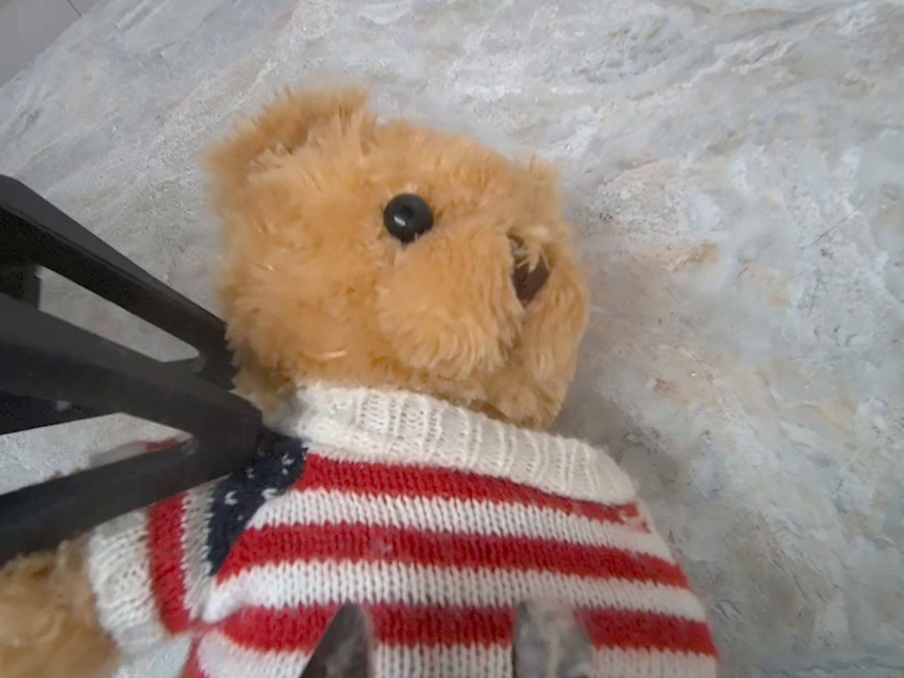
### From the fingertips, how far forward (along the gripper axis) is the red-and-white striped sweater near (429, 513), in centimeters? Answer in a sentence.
Projected onto the approach axis, the distance from the fingertips to the red-and-white striped sweater near (429, 513) comes to 2.9 cm.

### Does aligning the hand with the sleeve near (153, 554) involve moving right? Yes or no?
No.

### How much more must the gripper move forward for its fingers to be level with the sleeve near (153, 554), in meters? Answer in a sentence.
Counting only the direction the gripper points, the sleeve near (153, 554) is ahead of the jaw tips by 0.031 m.

